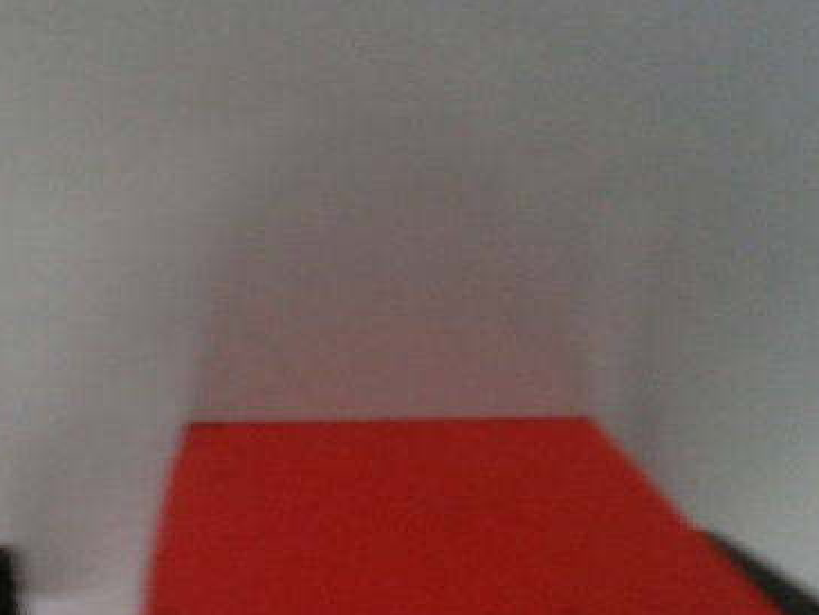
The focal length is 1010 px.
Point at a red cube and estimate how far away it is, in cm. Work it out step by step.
Pixel: (447, 611)
Endpoints: (149, 600), (764, 600)
Size in the image = 764 - 149 = 615 px
Physical size ≈ 5.5 cm
Distance = focal length * physical size / size in the image = 1010 * 5.5 / 615 = 9.0 cm
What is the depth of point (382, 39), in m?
0.109
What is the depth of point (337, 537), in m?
0.096
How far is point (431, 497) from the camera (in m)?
0.104
